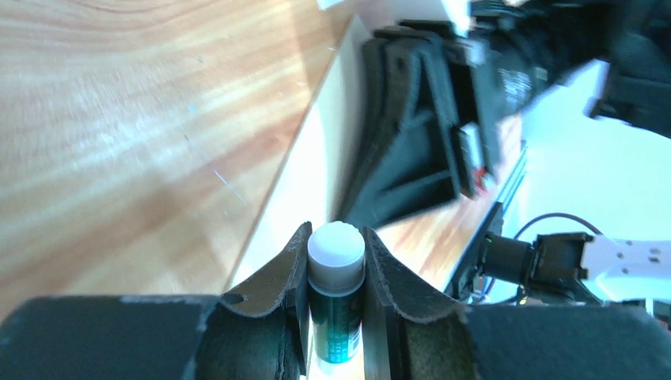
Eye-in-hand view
Q1. The small white cap seen at (336, 245) is how far from the camera?
A1. 0.105 m or so.

Q2. With the gripper opened to 0.034 m, will the small white cap seen at (336, 245) fit between the fingers? Return a boolean.
A2. true

